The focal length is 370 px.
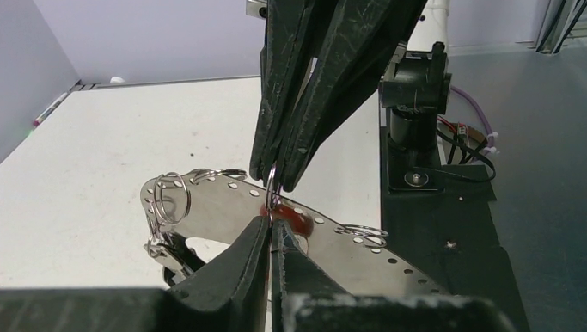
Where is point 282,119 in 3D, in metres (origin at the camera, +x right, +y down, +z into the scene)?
(-0.004, -0.016, 0.135)

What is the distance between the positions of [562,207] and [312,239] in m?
0.417

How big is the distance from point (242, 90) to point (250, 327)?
2.295ft

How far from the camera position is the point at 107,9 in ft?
2.650

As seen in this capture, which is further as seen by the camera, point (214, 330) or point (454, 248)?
point (454, 248)

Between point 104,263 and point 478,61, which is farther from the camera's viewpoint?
point 478,61

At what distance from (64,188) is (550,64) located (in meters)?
0.856

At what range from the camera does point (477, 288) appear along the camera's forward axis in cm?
37.7

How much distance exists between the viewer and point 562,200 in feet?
1.462

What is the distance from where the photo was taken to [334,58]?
0.425 feet

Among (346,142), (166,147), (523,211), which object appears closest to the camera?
(523,211)

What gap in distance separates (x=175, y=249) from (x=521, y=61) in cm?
72.0

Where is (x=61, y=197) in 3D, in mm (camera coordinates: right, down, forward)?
(-377, 51, 589)

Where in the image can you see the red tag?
[293,218]

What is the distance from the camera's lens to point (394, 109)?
492mm

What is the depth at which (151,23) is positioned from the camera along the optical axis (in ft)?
2.668

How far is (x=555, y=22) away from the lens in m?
0.654

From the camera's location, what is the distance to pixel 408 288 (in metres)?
0.149
